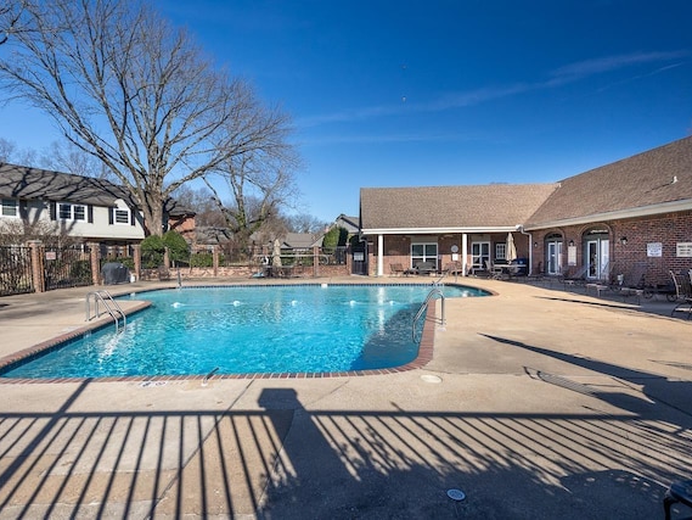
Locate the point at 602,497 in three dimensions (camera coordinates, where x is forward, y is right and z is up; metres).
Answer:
(2.57, 1.65, -1.53)

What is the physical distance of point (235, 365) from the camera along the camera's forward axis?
770cm

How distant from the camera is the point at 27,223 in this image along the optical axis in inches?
873

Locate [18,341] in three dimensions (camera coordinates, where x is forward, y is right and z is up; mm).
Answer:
(7145, -5987, -1493)

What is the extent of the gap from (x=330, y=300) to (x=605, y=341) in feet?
32.7

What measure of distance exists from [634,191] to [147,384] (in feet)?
58.1

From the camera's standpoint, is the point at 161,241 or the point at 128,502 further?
the point at 161,241

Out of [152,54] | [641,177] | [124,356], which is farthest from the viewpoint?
[152,54]

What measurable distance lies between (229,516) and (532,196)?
2625cm

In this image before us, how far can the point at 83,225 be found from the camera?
27118 millimetres

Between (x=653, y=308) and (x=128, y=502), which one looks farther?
(x=653, y=308)

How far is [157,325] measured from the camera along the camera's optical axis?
35.4 feet

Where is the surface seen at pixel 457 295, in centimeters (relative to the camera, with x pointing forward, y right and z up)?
(1587, 447, -142)

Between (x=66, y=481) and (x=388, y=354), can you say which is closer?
(x=66, y=481)

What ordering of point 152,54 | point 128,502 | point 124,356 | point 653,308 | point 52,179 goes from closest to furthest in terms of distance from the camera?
1. point 128,502
2. point 124,356
3. point 653,308
4. point 152,54
5. point 52,179

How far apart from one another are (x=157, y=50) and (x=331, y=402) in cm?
2563

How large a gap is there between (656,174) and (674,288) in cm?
552

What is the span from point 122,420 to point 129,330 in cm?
691

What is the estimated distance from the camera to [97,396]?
14.5 ft

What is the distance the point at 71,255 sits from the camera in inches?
713

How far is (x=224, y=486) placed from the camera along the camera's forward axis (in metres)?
2.69

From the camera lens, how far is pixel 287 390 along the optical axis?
4537 mm

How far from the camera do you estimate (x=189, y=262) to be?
24.6 metres
